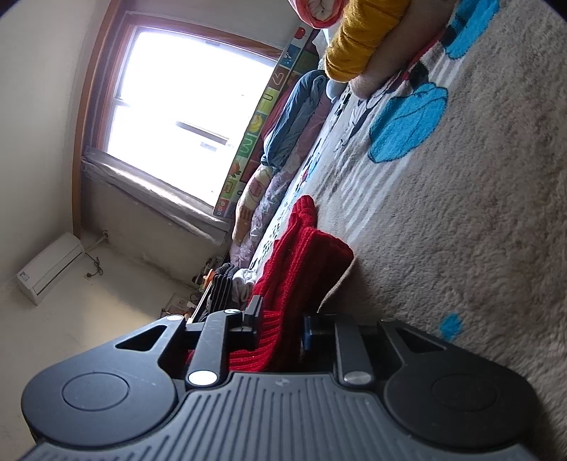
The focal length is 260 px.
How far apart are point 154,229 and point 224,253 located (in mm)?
714

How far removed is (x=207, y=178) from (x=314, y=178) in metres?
1.715

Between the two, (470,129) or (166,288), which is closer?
(470,129)

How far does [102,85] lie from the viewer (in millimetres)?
1624

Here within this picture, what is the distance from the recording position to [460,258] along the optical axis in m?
0.075

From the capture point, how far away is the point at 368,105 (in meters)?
0.321

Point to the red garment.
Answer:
(301, 262)

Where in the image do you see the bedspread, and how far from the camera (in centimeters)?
(461,212), 8.2 centimeters

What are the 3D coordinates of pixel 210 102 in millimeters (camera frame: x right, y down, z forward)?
(-524, -1028, 1759)

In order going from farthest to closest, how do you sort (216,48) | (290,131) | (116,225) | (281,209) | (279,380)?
1. (116,225)
2. (216,48)
3. (290,131)
4. (281,209)
5. (279,380)

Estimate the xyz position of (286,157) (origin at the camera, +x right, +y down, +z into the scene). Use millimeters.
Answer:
(33, -415, 1307)

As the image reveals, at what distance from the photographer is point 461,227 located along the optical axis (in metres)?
0.079

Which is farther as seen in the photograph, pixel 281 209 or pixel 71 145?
pixel 71 145

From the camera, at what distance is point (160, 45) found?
1.523 meters

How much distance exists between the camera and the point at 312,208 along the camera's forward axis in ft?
1.274

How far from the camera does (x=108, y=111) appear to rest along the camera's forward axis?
1.795m

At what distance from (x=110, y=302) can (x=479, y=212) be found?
2.632 meters

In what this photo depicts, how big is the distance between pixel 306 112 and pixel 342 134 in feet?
2.814

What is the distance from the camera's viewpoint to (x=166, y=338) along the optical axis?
2.75 inches
